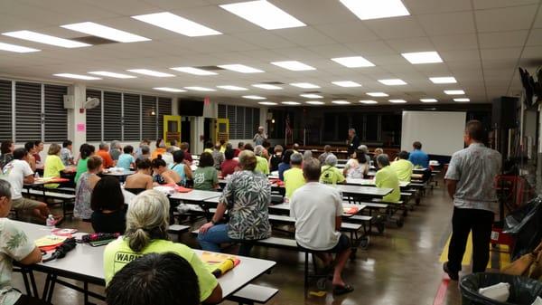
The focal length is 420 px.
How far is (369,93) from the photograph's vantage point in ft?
42.9

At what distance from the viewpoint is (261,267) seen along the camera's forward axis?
254cm

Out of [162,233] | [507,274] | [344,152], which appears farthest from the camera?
[344,152]

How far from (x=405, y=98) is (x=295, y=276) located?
11.9 m

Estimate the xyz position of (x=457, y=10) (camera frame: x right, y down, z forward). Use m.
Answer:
(1.82, -1.38, 4.06)

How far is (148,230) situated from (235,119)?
16.2m

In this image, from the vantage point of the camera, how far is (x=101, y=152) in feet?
26.9

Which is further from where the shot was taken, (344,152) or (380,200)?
(344,152)

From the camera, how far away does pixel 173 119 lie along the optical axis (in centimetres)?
1464

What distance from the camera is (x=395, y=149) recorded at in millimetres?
17953

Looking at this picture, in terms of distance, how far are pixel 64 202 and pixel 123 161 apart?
199 centimetres

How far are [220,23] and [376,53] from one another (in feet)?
8.93

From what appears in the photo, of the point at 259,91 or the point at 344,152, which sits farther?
the point at 344,152

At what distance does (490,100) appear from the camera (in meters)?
15.0

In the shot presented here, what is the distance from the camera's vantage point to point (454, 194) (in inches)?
154

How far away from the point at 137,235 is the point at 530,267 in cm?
282

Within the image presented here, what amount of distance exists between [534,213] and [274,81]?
23.3ft

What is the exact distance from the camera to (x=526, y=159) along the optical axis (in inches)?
323

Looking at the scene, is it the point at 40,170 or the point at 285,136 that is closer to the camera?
the point at 40,170

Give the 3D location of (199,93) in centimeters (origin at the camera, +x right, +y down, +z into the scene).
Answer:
(-236, -193, 1366)

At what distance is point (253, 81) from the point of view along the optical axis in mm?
10180

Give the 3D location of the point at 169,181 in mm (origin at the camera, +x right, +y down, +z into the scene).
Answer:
(-1411, 401, 5785)

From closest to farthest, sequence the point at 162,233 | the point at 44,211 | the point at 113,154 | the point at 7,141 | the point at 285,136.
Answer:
the point at 162,233
the point at 44,211
the point at 7,141
the point at 113,154
the point at 285,136
